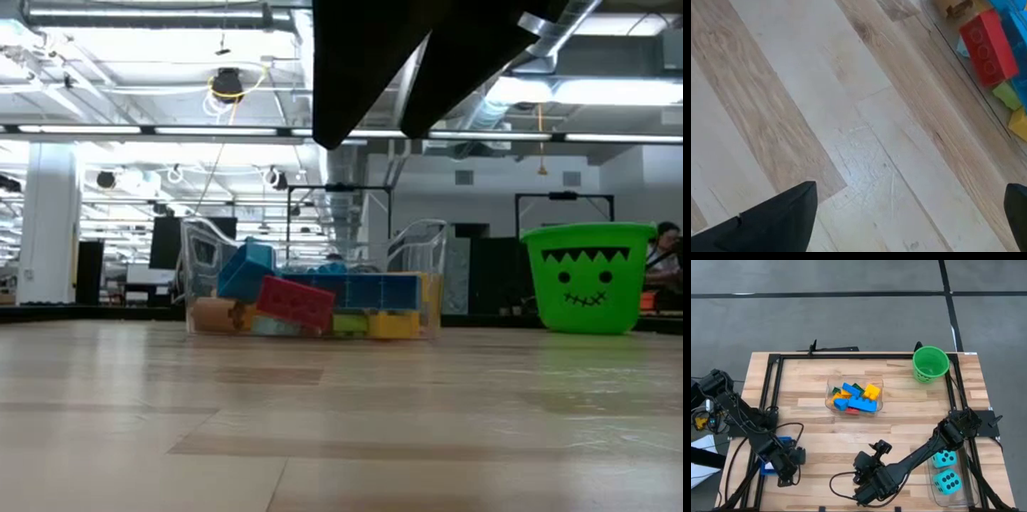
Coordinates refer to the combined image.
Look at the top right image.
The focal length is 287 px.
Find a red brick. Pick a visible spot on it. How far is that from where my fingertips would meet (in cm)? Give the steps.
Where the fingertips would meet: pixel (912, 193), depth ≈ 10.9 cm
Red brick: pixel (988, 44), depth ≈ 26.2 cm
Ahead = object depth - fingertip depth = 26.2 - 10.9 = 15.3 cm
Right of the fingertips ≈ 8.5 cm
Down from the fingertips ≈ -11.1 cm
Straight-line distance = √(ahead² + right² + down²) = √(15.3² + 8.5² + (-11.1)²) = 20.7 cm
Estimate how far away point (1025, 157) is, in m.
0.292
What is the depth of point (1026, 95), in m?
0.271
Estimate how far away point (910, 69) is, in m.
0.278
